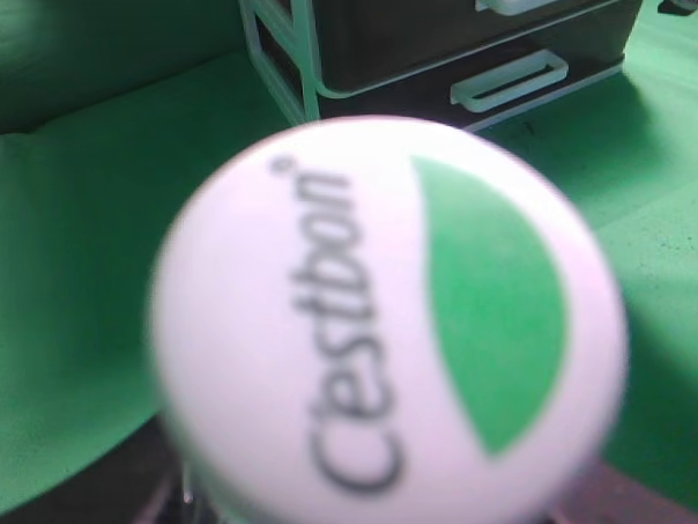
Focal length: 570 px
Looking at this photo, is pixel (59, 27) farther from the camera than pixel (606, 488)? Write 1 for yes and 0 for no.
1
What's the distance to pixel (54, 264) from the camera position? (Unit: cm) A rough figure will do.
47 centimeters.
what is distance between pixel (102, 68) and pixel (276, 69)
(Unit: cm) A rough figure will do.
18 centimeters.
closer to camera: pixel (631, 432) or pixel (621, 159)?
Pixel (631, 432).
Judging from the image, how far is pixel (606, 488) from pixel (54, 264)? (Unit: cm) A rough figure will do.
49 centimeters.
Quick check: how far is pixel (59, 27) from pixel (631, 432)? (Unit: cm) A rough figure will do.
58 centimeters.
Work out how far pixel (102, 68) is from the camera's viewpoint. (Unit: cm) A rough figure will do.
58 centimeters.
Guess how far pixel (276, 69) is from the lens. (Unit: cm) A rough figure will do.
58 centimeters.
